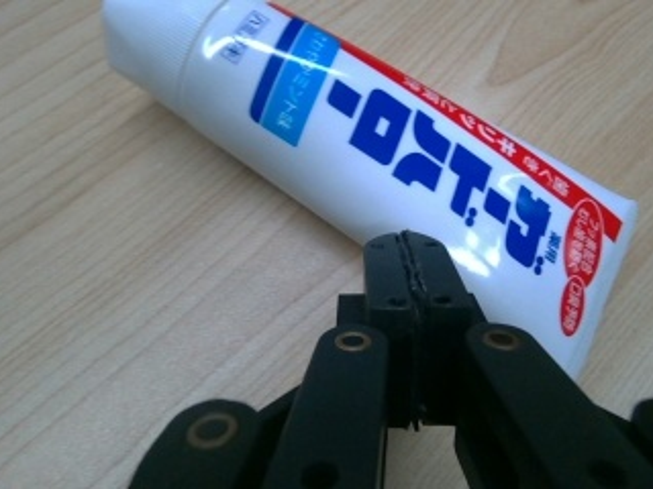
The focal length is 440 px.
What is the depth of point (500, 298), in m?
0.112
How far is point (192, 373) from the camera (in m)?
0.118
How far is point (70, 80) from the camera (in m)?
0.141
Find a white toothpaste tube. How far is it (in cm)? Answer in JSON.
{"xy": [366, 145], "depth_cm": 11.1}
